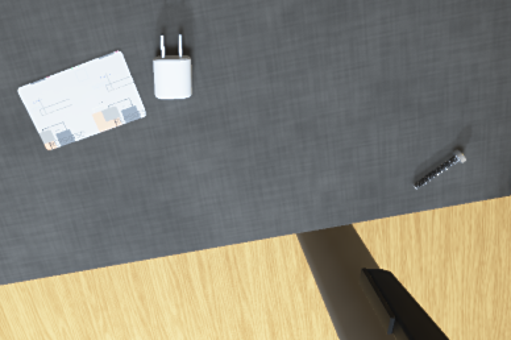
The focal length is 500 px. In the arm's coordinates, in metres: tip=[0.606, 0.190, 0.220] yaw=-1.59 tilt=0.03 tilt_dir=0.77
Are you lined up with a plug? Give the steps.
Plug: pixel (173, 74)
Going straight down, the gripper lands at: (178, 53)
Gap right in the picture: about -0.004 m
Gap up in the picture: about -0.012 m
Picture right, in the arm's axes = (cos(yaw), sin(yaw)) = (cos(-1.59), sin(-1.59)) = (-0.019, -1.000)
Picture up, in the arm's axes = (-sin(yaw), cos(yaw)) = (1.000, -0.019)
Move = gap right * picture right + gap up * picture up = -0.004 * (-0.019, -1.000) + (-0.012) * (1.000, -0.019) = (-0.012, 0.004) m
New position = tip + move = (0.606, 0.190) + (-0.012, 0.004) = (0.594, 0.194) m
Distance to move = sqrt((-0.012)^2 + 0.004^2) = 0.013 m
Lined up (within 0.02 m)? 0.013 < 0.02, so yes
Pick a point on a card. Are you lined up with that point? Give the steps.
Card: pixel (83, 100)
Going straight down, the gripper lands at: (178, 53)
Gap right in the picture: about -0.073 m
Gap up in the picture: about -0.036 m
Picture right, in the arm's axes = (cos(yaw), sin(yaw)) = (cos(-1.59), sin(-1.59)) = (-0.019, -1.000)
Picture up, in the arm's axes = (-sin(yaw), cos(yaw)) = (1.000, -0.019)
Move = gap right * picture right + gap up * picture up = -0.073 * (-0.019, -1.000) + (-0.036) * (1.000, -0.019) = (-0.035, 0.074) m
New position = tip + move = (0.606, 0.190) + (-0.035, 0.074) = (0.571, 0.264) m
Distance to move = sqrt((-0.035)^2 + 0.074^2) = 0.082 m
Lined up (within 0.02 m)? 0.082 >= 0.02, so no
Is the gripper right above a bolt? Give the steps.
Bolt: pixel (441, 168)
Going straight down, the gripper lands at: (178, 53)
Gap right in the picture: about 0.212 m
Gap up in the picture: about -0.089 m
Picture right, in the arm's axes = (cos(yaw), sin(yaw)) = (cos(-1.59), sin(-1.59)) = (-0.019, -1.000)
Picture up, in the arm's axes = (-sin(yaw), cos(yaw)) = (1.000, -0.019)
Move = gap right * picture right + gap up * picture up = 0.212 * (-0.019, -1.000) + (-0.089) * (1.000, -0.019) = (-0.093, -0.210) m
New position = tip + move = (0.606, 0.190) + (-0.093, -0.210) = (0.513, -0.020) m
Distance to move = sqrt((-0.093)^2 + (-0.210)^2) = 0.230 m
Lined up (within 0.02 m)? 0.230 >= 0.02, so no
